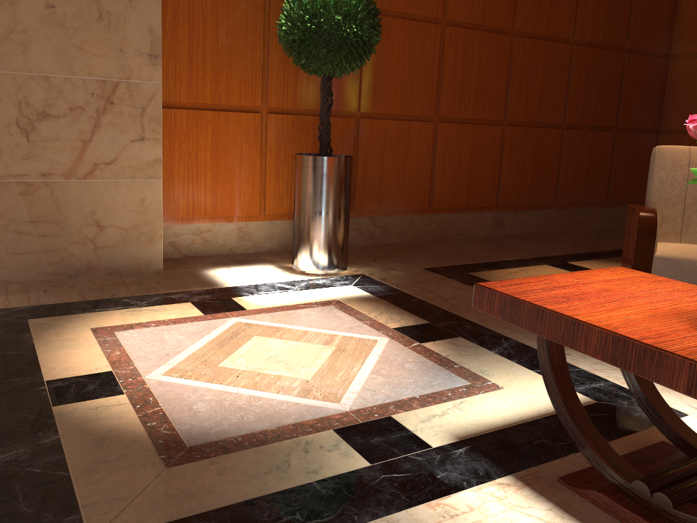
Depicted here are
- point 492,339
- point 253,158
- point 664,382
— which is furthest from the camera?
point 253,158

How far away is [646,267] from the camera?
3.63m

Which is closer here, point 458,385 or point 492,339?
point 458,385

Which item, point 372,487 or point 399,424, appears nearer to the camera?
point 372,487

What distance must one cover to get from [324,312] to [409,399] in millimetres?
1103

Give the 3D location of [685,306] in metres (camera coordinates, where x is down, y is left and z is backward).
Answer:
(0.13, -0.98, -1.84)

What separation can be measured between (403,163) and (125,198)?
2362 mm

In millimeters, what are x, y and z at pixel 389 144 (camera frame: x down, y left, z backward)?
(-970, -337, -5165)

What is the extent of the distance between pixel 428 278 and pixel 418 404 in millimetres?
1960

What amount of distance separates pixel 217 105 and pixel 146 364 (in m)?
2.35

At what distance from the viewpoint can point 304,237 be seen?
4209 mm

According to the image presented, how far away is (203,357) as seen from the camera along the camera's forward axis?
2.69 meters

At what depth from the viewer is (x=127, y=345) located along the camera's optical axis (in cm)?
278

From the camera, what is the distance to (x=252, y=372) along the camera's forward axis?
256cm

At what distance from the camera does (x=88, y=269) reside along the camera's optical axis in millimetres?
3850

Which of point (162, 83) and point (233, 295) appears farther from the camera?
point (162, 83)

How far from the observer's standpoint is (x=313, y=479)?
6.01ft

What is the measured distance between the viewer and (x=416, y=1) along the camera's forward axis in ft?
16.4

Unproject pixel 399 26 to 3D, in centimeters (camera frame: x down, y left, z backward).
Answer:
(-188, -41, -497)

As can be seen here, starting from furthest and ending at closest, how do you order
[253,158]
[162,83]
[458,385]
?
[253,158] → [162,83] → [458,385]

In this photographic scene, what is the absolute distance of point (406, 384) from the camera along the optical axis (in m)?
2.52

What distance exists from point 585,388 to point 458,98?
3454mm

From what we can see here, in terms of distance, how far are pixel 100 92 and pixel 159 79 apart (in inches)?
14.2
